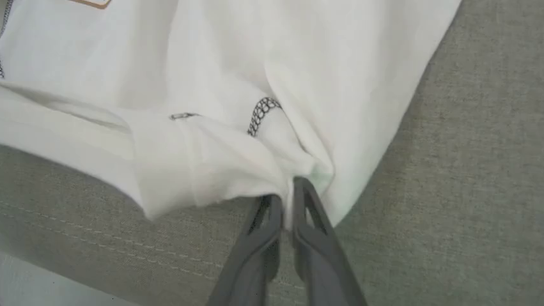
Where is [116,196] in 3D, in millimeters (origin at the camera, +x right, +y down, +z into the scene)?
(-86, 24, 180)

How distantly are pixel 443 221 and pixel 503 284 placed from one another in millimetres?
30

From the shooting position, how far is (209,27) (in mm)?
166

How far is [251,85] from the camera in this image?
0.147 meters

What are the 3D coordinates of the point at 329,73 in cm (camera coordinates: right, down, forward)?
(2.5, -3.5, 13.9)

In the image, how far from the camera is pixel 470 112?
0.134 meters

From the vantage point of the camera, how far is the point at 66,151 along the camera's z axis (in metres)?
0.147

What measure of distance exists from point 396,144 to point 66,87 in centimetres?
17.8

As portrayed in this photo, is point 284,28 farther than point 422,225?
Yes

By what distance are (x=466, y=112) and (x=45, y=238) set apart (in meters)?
0.243

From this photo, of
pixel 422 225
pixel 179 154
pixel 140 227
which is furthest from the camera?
pixel 140 227

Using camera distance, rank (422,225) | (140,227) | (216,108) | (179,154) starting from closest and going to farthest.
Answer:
(179,154)
(422,225)
(216,108)
(140,227)

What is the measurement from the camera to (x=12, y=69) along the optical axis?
0.655 ft

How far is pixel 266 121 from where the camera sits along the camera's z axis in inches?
5.31

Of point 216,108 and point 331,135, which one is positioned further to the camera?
point 216,108

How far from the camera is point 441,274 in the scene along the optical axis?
124 millimetres

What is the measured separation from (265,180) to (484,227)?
0.298 feet

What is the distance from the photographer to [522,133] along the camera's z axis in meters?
0.127

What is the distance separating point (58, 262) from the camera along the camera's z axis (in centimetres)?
19.7

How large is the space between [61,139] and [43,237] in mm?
86

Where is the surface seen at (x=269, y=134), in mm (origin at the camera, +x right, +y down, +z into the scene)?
(-1, -8, 131)

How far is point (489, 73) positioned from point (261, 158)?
11.0 cm

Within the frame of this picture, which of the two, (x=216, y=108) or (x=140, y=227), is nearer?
(x=216, y=108)
